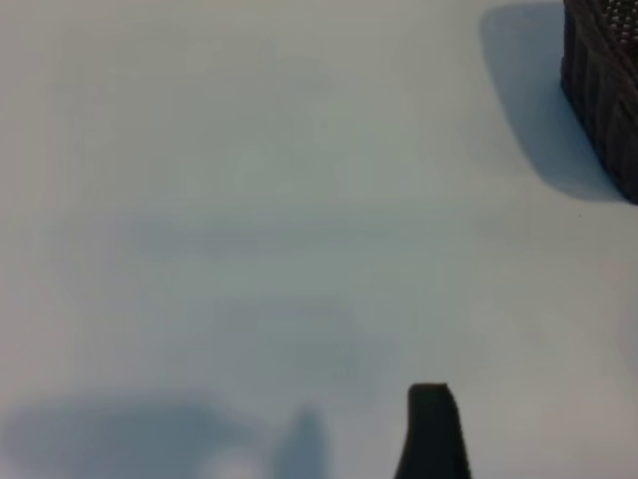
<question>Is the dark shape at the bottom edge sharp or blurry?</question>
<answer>It looks rather blurry and out of focus.</answer>
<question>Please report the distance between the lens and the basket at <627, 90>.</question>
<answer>29.4 cm</answer>
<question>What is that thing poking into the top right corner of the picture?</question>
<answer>It looks like part of a dark woven basket or similar container.</answer>
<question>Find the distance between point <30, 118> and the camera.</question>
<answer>36.6 cm</answer>
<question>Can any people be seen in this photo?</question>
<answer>No, there are no people visible in the photo.</answer>
